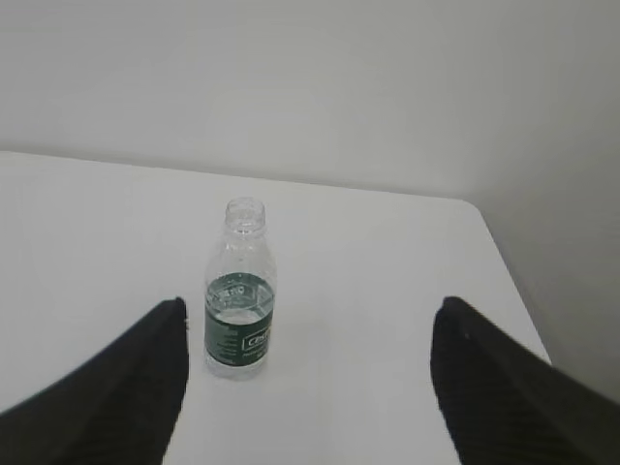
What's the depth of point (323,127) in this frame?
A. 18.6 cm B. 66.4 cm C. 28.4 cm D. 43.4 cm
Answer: B
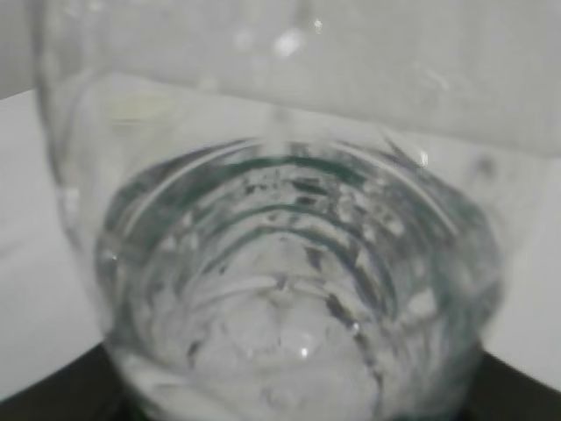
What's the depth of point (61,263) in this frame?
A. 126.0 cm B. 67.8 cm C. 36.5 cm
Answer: C
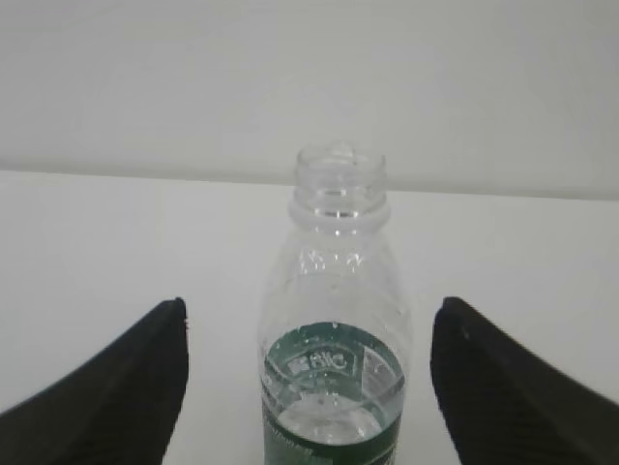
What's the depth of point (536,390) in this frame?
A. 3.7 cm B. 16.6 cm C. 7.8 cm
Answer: C
